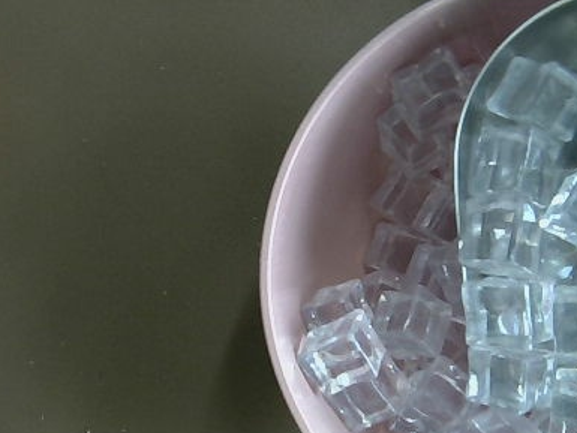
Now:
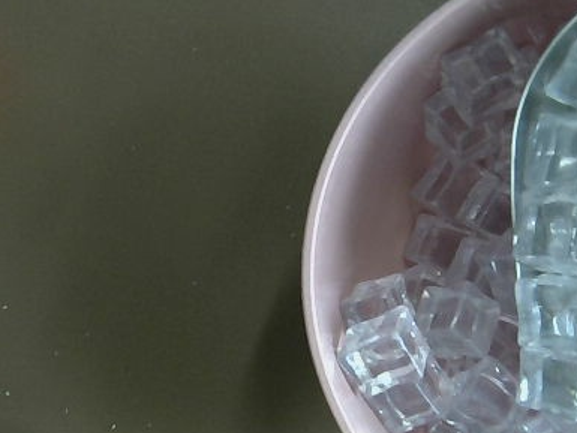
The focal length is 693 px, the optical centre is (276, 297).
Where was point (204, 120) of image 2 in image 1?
[172, 136]
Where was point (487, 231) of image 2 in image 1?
[440, 238]
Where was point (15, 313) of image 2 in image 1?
out of view
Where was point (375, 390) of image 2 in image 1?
[334, 390]
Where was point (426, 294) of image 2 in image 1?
[383, 298]
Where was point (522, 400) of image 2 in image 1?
[471, 396]
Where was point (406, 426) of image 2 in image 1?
[365, 424]
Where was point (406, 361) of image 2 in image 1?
[362, 362]
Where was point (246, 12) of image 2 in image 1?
[211, 33]
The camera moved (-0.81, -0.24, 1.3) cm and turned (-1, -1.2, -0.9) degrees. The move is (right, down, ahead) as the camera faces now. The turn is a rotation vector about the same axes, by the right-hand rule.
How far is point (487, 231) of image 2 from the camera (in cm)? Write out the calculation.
Match in image 1: (440, 238)
Lens distortion: small
With the camera's turn undone = (440, 238) rotated by (1, 1.2, 0.9) degrees = (457, 228)
Disparity in x = 457 - 487 = -30 px
Pixels from centre = 457 - 276 = 181 px
Depth = (focal length * move right - pixels from centre * move ahead) / disparity = (693 * (-0.81) - 181 * 1.3) / (-30) = (-561.33 - 235.3) / (-30) = -796.63 / (-30) = 26.6 cm
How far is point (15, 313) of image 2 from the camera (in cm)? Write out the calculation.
Match in image 1: out of view, so can't triangulate
Estimated depth: about 32.0 cm
